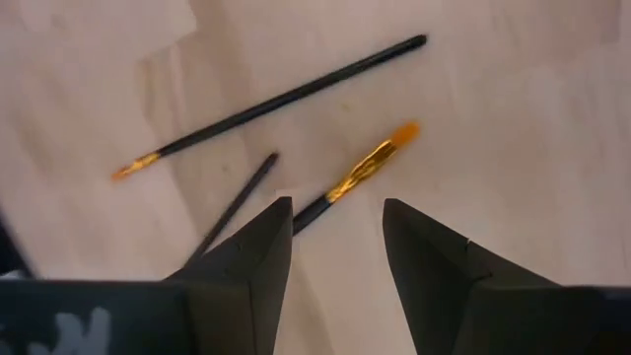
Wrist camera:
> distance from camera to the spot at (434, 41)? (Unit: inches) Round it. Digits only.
4
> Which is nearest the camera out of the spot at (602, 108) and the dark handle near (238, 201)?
spot at (602, 108)
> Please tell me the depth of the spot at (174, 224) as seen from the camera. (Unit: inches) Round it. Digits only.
7
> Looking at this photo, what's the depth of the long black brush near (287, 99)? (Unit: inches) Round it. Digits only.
5
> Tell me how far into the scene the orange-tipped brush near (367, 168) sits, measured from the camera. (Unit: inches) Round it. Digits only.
5
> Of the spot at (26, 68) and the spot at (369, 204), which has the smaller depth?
spot at (369, 204)
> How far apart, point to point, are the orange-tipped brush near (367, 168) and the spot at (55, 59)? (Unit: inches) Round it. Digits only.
7
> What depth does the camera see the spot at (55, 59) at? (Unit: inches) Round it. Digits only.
6
